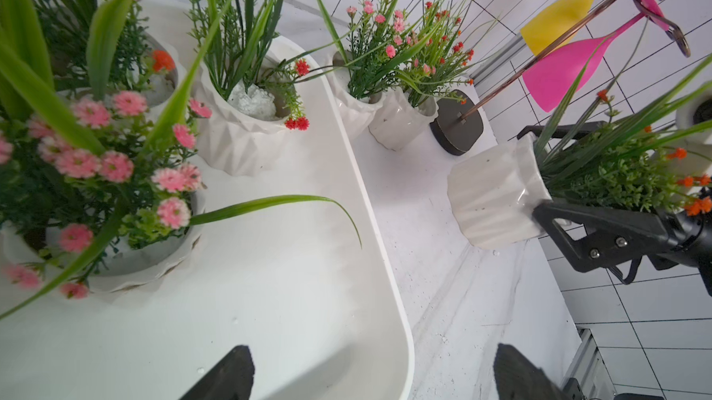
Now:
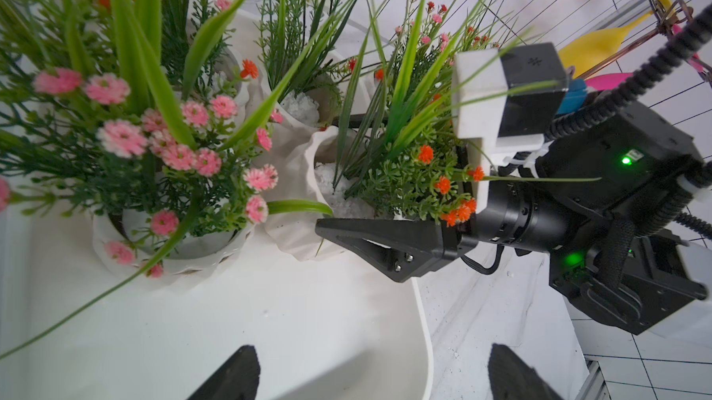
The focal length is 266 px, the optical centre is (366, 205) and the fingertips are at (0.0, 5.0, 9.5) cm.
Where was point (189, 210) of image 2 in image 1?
[109, 221]
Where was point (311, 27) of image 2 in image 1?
[246, 11]
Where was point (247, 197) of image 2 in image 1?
[160, 201]
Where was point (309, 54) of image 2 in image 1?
[247, 40]
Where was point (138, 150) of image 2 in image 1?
out of view
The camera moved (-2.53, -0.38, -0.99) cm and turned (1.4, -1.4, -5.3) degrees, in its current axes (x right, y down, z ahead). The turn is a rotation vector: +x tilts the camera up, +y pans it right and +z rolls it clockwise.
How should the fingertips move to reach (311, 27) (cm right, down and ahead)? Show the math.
Match in image 1: (246, 11)
Lens distortion: small
With the camera's turn undone = (246, 11) rotated by (-1.4, 1.4, 5.3) degrees = (273, 13)
Shift in x = 273 - 311 = -38 px
Pixels from centre = 273 - 366 = -93 px
Depth = (focal length * move right - pixels from centre * move ahead) / shift = (266 * (-2.53) - (-93) * (-0.99)) / (-38) = (-672.98 - 92.07) / (-38) = -765.05 / (-38) = 20.1 cm
Right of the camera ≈ -4.2 cm
Down from the camera ≈ -12.6 cm
Offset = (right, down, depth) - fingertips = (-4.2, -12.6, 20.1) - (0.0, 5.0, 9.5) = (-4.2, -17.6, 10.6) cm
Is that point where the fingertips would close? no
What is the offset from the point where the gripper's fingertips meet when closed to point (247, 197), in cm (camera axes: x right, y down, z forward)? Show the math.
Match in image 1: (160, 201)
Lens distortion: small
With the camera's turn undone = (160, 201) rotated by (-1.4, 1.4, 5.3) degrees = (171, 189)
Shift in x = 171 - 247 = -76 px
Pixels from centre = 171 - 366 = -195 px
Depth = (focal length * move right - pixels from centre * move ahead) / shift = (266 * (-2.53) - (-195) * (-0.99)) / (-76) = (-672.98 - 193.05) / (-76) = -866.03 / (-76) = 11.4 cm
Right of the camera = (x - centre x) * depth / focal length = (247 - 366) * 11.4 / 266 = -5.1 cm
Down from the camera = (y - centre y) * depth / focal length = (197 - 205) * 11.4 / 266 = -0.3 cm
Offset = (right, down, depth) - fingertips = (-5.1, -0.3, 11.4) - (0.0, 5.0, 9.5) = (-5.1, -5.3, 1.9) cm
Is that point where the fingertips would close? no
